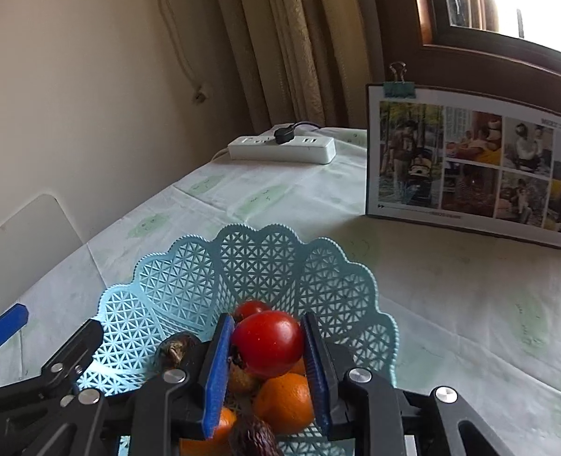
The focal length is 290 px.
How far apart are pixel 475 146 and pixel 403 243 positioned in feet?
0.412

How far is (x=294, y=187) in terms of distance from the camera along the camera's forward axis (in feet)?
1.241

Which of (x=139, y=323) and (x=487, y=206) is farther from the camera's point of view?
(x=487, y=206)

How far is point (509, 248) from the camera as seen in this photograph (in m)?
0.227

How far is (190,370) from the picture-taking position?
77mm

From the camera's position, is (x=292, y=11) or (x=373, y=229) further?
(x=292, y=11)

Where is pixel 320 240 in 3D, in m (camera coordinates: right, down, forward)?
(0.028, 0.009, 0.204)

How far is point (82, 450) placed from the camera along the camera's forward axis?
3.8cm

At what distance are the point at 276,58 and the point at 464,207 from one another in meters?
0.620

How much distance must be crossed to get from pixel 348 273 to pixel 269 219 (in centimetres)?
16.2

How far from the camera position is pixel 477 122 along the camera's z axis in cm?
22.0

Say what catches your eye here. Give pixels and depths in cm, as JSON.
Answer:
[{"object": "light-blue lattice basket", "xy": [194, 276], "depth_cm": 23.5}, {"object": "white power strip", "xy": [282, 148], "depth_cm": 44.6}, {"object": "curtain", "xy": [293, 27], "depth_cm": 55.0}, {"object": "bench", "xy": [480, 314], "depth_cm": 18.3}, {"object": "red tomato", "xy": [268, 343], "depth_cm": 10.0}, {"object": "clipped photo sheet", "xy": [482, 166], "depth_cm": 23.1}]

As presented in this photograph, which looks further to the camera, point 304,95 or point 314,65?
point 304,95

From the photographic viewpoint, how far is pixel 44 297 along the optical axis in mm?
291

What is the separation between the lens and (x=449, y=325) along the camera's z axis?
184 mm

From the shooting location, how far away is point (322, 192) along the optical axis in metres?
0.362

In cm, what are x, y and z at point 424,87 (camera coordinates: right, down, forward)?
(14.2, -13.9, 23.3)

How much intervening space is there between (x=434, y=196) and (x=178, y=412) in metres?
0.288
